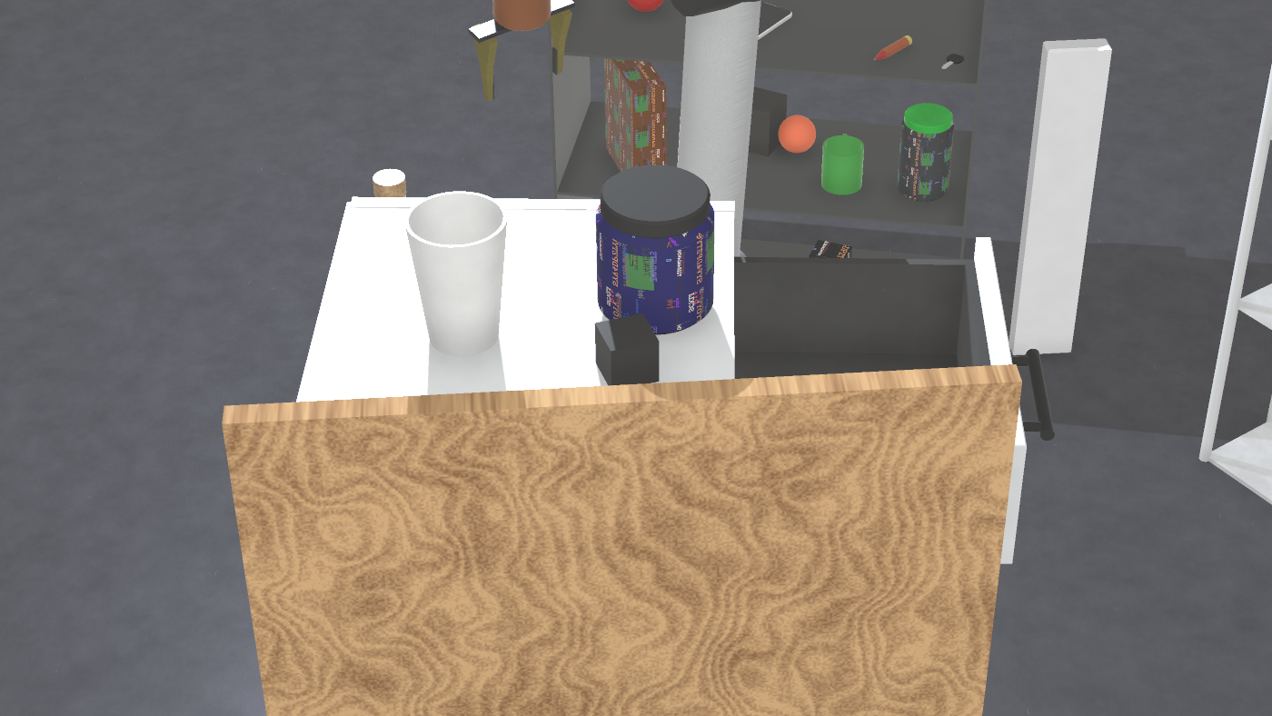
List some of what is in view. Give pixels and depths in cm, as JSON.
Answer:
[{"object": "cup", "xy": [459, 268], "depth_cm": 158.8}, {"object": "block", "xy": [627, 351], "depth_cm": 159.3}]

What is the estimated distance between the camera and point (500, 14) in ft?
8.128

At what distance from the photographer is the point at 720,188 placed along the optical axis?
83.26 inches

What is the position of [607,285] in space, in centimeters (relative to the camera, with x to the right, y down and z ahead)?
(-2.1, -5.4, 165.5)

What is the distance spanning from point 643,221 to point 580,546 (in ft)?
0.786

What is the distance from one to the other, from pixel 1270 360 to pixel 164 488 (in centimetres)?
191.4

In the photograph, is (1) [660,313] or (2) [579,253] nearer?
(1) [660,313]

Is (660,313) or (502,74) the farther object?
(502,74)

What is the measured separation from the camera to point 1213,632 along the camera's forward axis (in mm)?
3338

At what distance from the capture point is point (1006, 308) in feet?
13.181

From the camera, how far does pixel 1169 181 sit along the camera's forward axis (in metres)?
4.358

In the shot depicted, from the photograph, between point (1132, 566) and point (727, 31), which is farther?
point (1132, 566)

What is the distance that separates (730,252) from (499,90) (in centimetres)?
297.5

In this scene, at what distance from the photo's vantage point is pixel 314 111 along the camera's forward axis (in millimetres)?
4605

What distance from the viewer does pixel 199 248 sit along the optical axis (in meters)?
4.197

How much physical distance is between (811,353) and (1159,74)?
3055 mm

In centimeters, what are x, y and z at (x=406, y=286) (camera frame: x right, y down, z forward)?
(-17.8, -5.5, 172.0)

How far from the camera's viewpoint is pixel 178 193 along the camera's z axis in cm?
435.2
